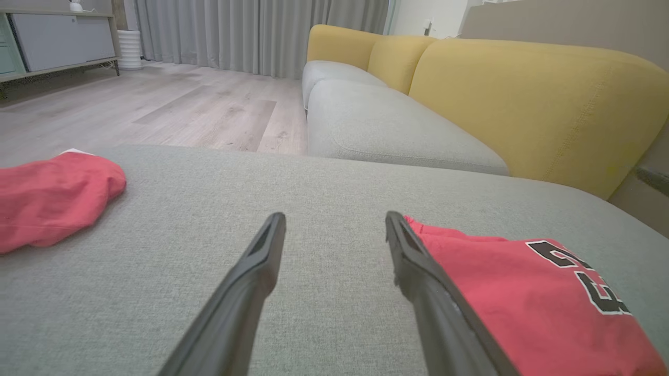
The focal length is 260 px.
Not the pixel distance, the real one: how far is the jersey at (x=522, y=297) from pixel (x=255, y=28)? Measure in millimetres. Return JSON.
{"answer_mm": 3837}
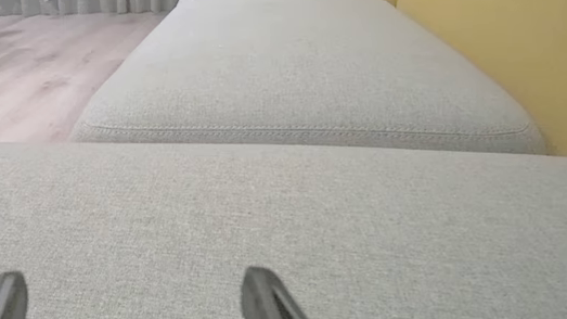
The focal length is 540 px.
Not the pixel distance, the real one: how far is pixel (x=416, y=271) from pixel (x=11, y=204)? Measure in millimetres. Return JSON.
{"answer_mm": 242}
